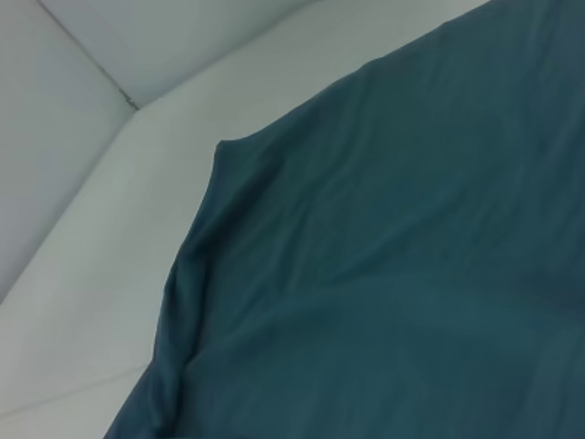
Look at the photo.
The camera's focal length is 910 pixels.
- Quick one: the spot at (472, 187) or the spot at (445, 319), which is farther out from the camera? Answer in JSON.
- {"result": "spot at (472, 187)"}
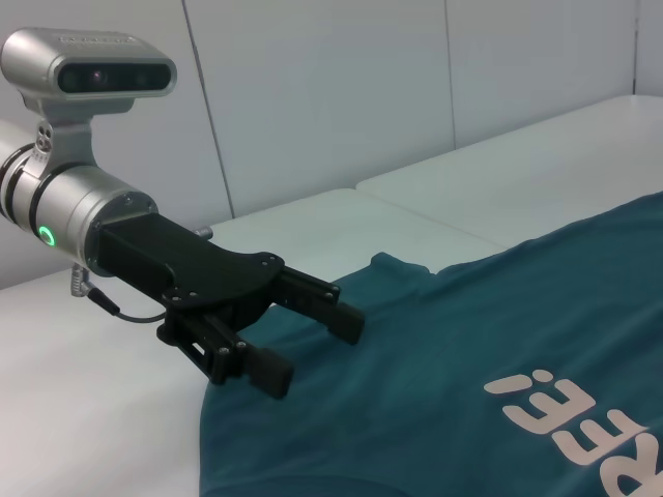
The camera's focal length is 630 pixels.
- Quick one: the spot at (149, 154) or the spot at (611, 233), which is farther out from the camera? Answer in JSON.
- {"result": "spot at (149, 154)"}
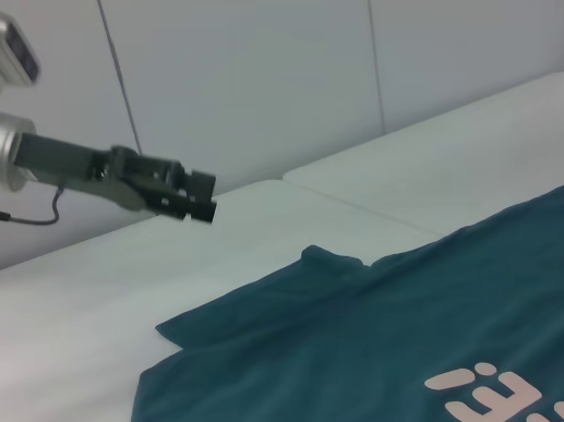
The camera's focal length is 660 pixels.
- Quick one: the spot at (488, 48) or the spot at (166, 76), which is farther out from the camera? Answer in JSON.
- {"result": "spot at (488, 48)"}
